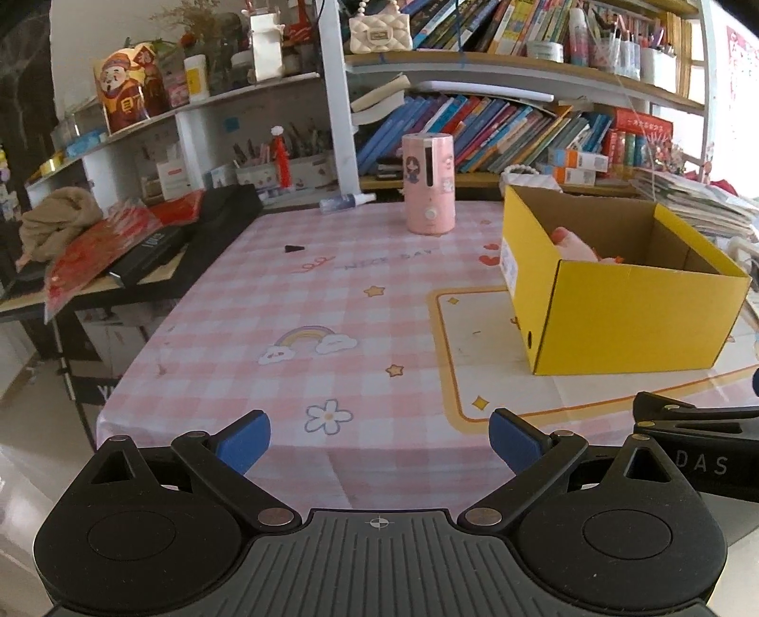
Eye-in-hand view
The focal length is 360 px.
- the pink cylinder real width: 8.0 cm
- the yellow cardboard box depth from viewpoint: 23.5 cm
